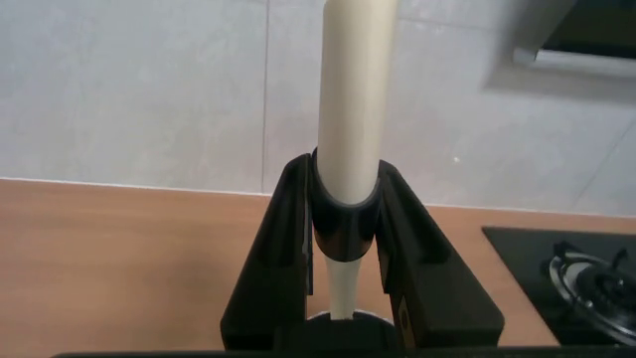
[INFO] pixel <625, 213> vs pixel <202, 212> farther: Pixel <625, 213>.
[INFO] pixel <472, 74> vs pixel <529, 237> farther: Pixel <529, 237>.
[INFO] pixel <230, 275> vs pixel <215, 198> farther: Pixel <215, 198>.
